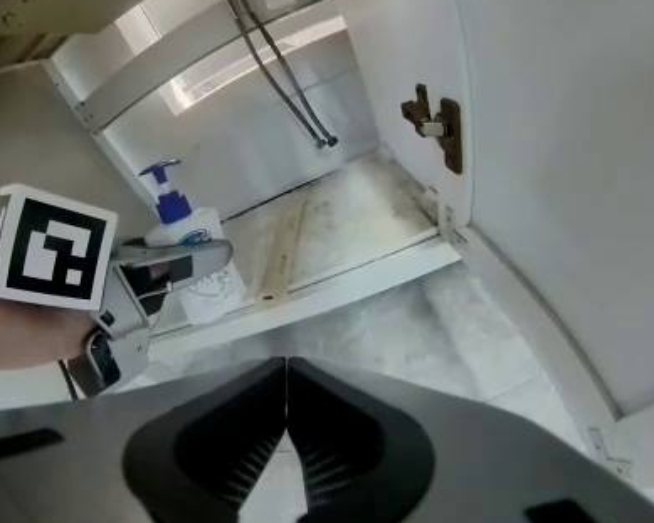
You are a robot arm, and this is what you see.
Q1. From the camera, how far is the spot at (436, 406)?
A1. 7.2 cm.

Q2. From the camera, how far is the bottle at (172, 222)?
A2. 20.8 cm.

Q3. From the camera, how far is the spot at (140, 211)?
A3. 53.9 cm.

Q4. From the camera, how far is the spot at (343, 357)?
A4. 46.1 cm.

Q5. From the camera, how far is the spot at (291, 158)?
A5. 64.4 cm.

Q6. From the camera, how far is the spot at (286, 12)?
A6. 36.5 cm.

